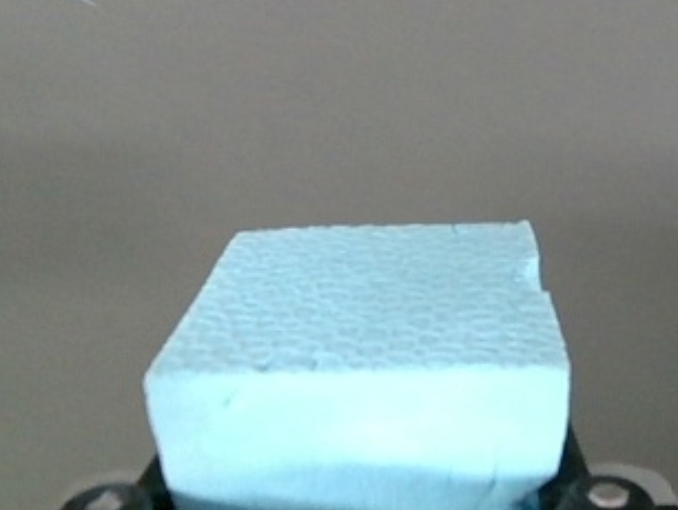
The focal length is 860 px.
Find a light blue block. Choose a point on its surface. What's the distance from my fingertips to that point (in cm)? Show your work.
Where the fingertips would meet: at (382, 460), depth: about 16.4 cm
Light blue block: at (357, 386), depth: about 11.7 cm
Forward = object depth - fingertip depth = 11.7 - 16.4 = -4.7 cm
Right of the fingertips: about 0.0 cm
Down from the fingertips: about -2.8 cm
Distance = sqrt(forward^2 + right^2 + down^2) = sqrt((-4.7)^2 + 0.0^2 + (-2.8)^2) = 5.5 cm
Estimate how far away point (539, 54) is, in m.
0.435
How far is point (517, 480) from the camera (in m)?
0.120
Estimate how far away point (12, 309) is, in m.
0.471
